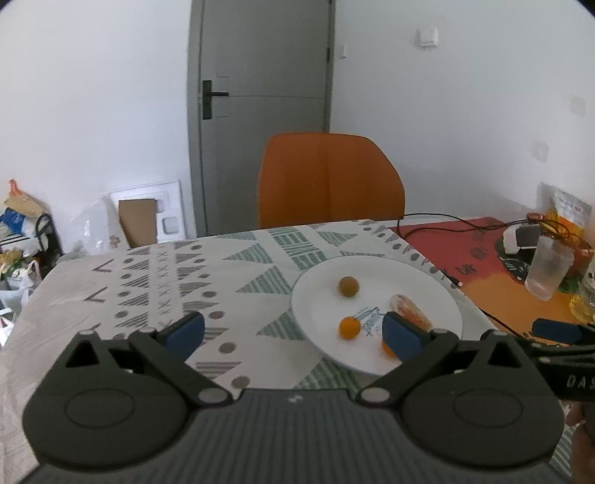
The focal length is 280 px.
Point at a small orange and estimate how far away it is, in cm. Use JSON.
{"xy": [350, 326], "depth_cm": 29.4}
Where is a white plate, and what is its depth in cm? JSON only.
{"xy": [319, 306], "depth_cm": 33.3}
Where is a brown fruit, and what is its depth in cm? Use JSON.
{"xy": [348, 285], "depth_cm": 35.8}
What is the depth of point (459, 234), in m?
0.584
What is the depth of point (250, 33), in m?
1.241
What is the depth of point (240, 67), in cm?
133.4
